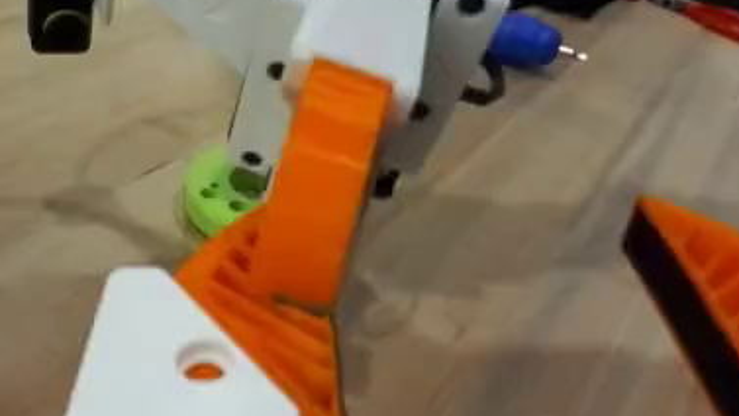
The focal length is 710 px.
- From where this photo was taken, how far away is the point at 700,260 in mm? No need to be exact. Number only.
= 154
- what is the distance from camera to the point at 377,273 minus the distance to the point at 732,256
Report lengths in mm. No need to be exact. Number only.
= 266
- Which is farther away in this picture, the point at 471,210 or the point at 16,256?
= point at 471,210
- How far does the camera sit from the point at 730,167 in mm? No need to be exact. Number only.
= 610
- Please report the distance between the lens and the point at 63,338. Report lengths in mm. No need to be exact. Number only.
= 331
